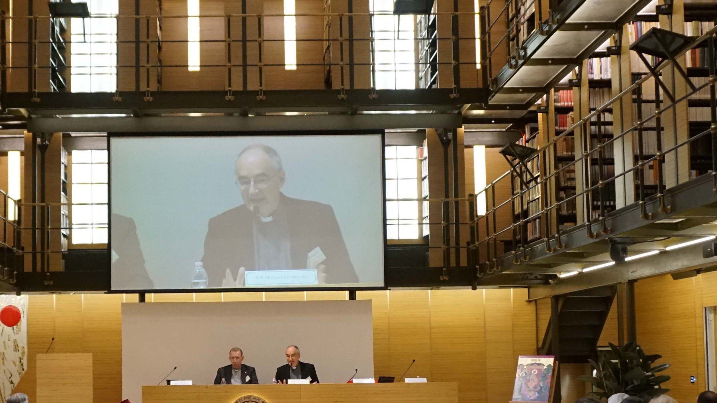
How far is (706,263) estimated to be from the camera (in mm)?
10416

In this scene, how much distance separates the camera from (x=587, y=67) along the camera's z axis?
12.3 meters

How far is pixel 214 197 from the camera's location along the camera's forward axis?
41.8 feet

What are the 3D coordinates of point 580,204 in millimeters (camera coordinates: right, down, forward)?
(2451, 60, 11124)

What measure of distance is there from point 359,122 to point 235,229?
253 cm

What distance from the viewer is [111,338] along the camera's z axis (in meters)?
14.8

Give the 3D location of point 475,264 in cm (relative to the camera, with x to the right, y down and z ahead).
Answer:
(171, 95, 1448)

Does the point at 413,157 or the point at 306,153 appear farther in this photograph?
the point at 413,157

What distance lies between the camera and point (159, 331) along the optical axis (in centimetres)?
1248

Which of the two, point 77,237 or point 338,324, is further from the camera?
point 77,237

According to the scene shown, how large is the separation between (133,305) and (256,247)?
1840mm

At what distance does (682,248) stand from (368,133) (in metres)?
4.24

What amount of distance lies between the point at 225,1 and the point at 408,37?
3.82 metres

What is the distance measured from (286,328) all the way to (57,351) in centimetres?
431

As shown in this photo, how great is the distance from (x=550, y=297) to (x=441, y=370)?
209 cm

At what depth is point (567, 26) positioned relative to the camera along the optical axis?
10912 mm

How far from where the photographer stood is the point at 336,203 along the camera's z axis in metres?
12.8

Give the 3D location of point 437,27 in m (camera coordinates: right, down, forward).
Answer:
(1.08, -2.44, 14.06)

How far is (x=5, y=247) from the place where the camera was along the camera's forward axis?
42.8 feet

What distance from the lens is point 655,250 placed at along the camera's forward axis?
11199 millimetres
